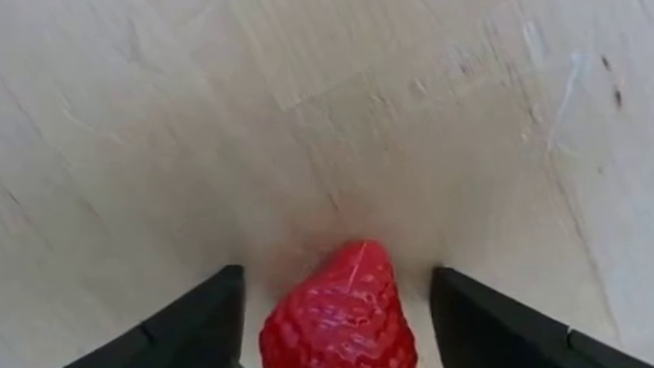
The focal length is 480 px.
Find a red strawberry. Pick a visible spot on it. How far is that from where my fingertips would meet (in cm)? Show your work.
Where the fingertips would meet: at (337, 288), depth ≈ 11.0 cm
Red strawberry: at (336, 337), depth ≈ 8.6 cm
Ahead = object depth − fingertip depth = 8.6 − 11.0 = -2.4 cm
Right of the fingertips ≈ -0.2 cm
Down from the fingertips ≈ 0.5 cm
Distance = √(ahead² + right² + down²) = √((-2.4)² + (-0.2)² + 0.5²) = 2.5 cm
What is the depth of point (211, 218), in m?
0.097
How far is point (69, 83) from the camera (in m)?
0.087
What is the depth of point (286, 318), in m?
0.088
